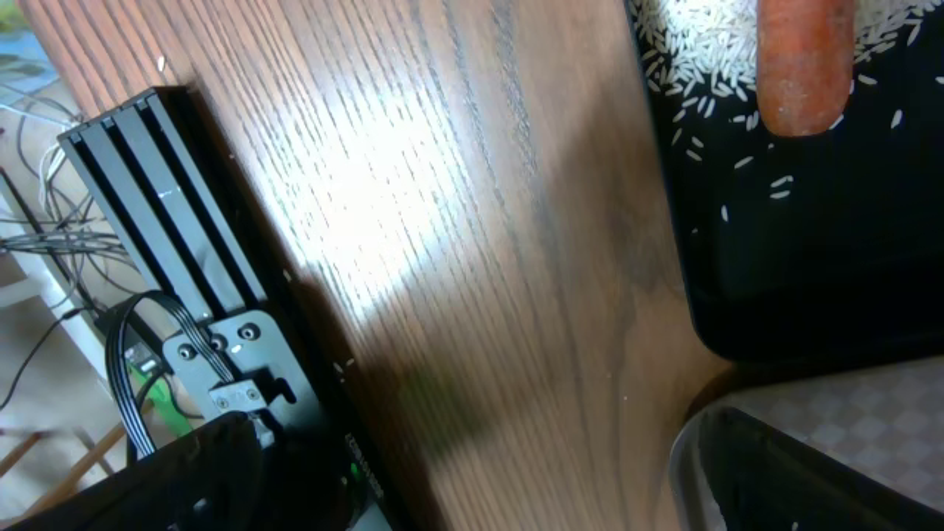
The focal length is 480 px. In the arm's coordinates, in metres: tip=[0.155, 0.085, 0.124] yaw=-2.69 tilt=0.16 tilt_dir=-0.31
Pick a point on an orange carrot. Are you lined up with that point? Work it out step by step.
Orange carrot: pixel (804, 27)
Spot straight below the gripper: (507, 238)
Gap right in the picture: about 0.097 m
Gap up in the picture: about 0.086 m
Picture right, in the arm's axes = (cos(yaw), sin(yaw)) = (cos(-2.69), sin(-2.69)) = (-0.900, -0.436)
Picture up, in the arm's axes = (-sin(yaw), cos(yaw)) = (0.436, -0.900)
Move = gap right * picture right + gap up * picture up = 0.097 * (-0.900, -0.436) + 0.086 * (0.436, -0.900) = (-0.050, -0.120) m
Target = tip + move = (0.155, 0.085) + (-0.050, -0.120) = (0.105, -0.035) m
Length of the move = sqrt((-0.050)^2 + (-0.120)^2) = 0.130 m
Lined up (within 0.02 m)? 0.130 >= 0.02, so no
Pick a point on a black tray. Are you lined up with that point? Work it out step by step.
Black tray: pixel (814, 280)
Spot straight below the gripper: (507, 238)
Gap right in the picture: about 0.136 m
Gap up in the picture: about -0.011 m
Picture right, in the arm's axes = (cos(yaw), sin(yaw)) = (cos(-2.69), sin(-2.69)) = (-0.900, -0.436)
Picture up, in the arm's axes = (-sin(yaw), cos(yaw)) = (0.436, -0.900)
Move = gap right * picture right + gap up * picture up = 0.136 * (-0.900, -0.436) + (-0.011) * (0.436, -0.900) = (-0.127, -0.049) m
Target = tip + move = (0.155, 0.085) + (-0.127, -0.049) = (0.028, 0.036) m
Length of the move = sqrt((-0.127)^2 + (-0.049)^2) = 0.136 m
Lined up (within 0.02 m)? 0.136 >= 0.02, so no
